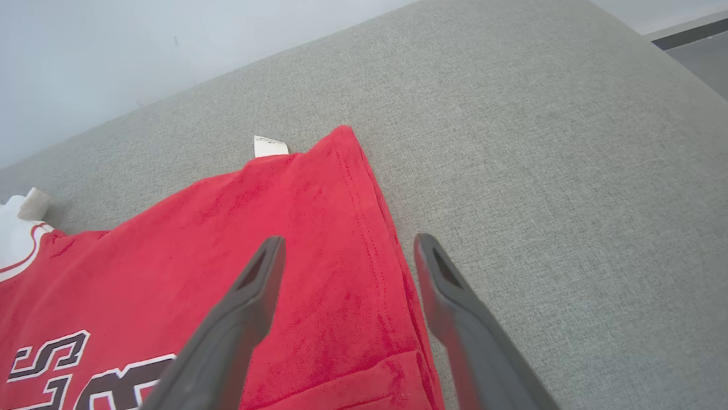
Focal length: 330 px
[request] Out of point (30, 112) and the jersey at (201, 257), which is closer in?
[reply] the jersey at (201, 257)
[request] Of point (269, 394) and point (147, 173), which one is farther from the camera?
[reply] point (147, 173)
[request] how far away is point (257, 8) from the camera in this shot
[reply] approx. 50.1 centimeters
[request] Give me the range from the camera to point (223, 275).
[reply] approx. 21.5 centimeters
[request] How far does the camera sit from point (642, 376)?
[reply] approx. 15.4 centimeters
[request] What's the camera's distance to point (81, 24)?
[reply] approx. 46.0 centimeters
